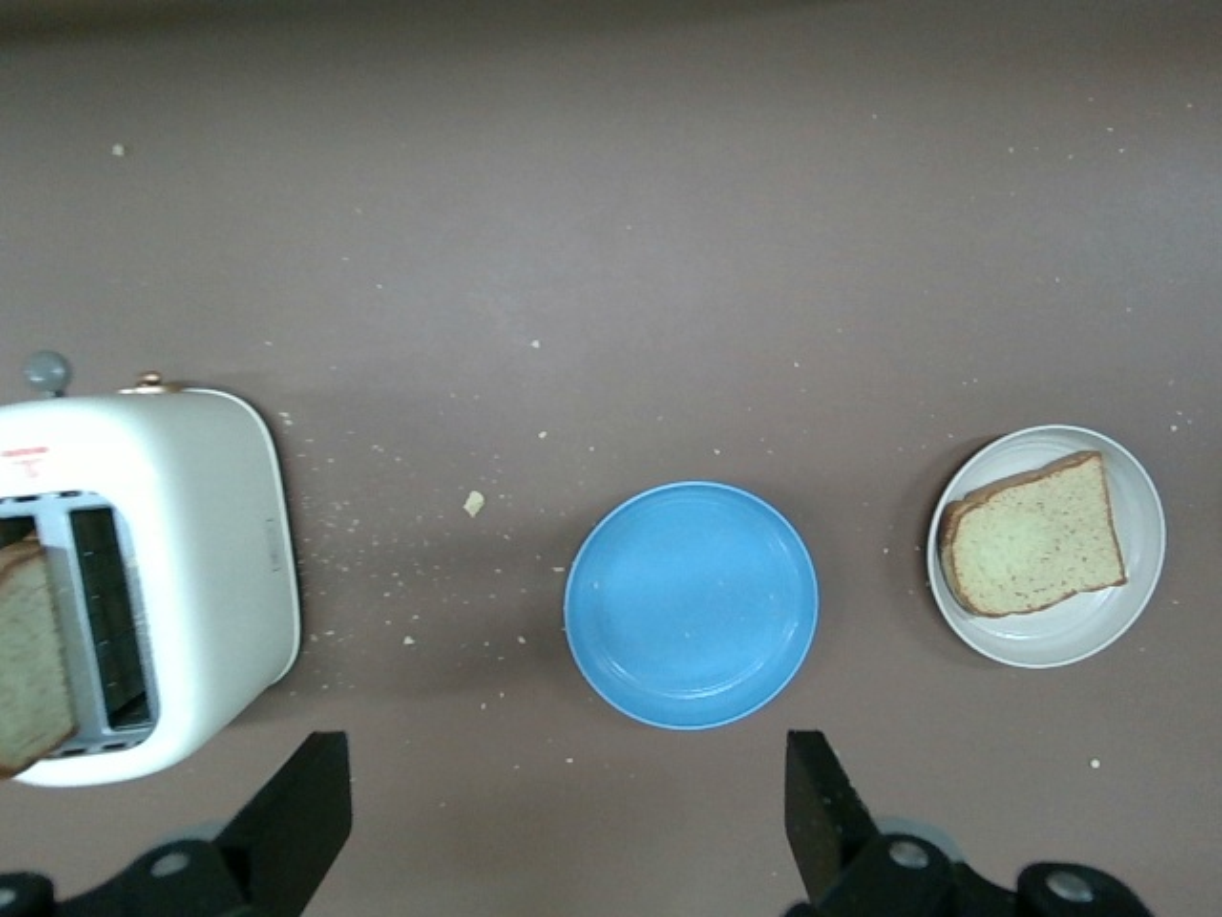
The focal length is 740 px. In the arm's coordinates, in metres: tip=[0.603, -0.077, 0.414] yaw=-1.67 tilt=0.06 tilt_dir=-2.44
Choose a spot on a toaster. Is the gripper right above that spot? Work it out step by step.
Toaster: at (146, 486)
Where the gripper would land: (581, 477)
Error right in the image: about -0.239 m
Error up in the image: about 0.025 m
Image right, in the arm's axes = (cos(yaw), sin(yaw)) = (cos(-1.67), sin(-1.67)) = (-0.099, -0.995)
Image up, in the arm's axes = (-sin(yaw), cos(yaw)) = (0.995, -0.099)
Move = error right * image right + error up * image up = -0.239 * (-0.099, -0.995) + 0.025 * (0.995, -0.099) = (0.049, 0.235) m
New position = tip + move = (0.603, -0.077) + (0.049, 0.235) = (0.652, 0.158) m
Distance to move = sqrt(0.049^2 + 0.235^2) = 0.240 m
Lined up (within 0.02 m)? 0.240 >= 0.02, so no
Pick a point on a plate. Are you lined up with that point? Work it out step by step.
Plate: at (694, 587)
Where the gripper would land: (581, 477)
Error right in the image: about 0.087 m
Error up in the image: about -0.090 m
Image right, in the arm's axes = (cos(yaw), sin(yaw)) = (cos(-1.67), sin(-1.67)) = (-0.099, -0.995)
Image up, in the arm's axes = (-sin(yaw), cos(yaw)) = (0.995, -0.099)
Move = error right * image right + error up * image up = 0.087 * (-0.099, -0.995) + (-0.090) * (0.995, -0.099) = (-0.098, -0.078) m
New position = tip + move = (0.603, -0.077) + (-0.098, -0.078) = (0.505, -0.155) m
Distance to move = sqrt((-0.098)^2 + (-0.078)^2) = 0.125 m
Lined up (within 0.02 m)? 0.125 >= 0.02, so no
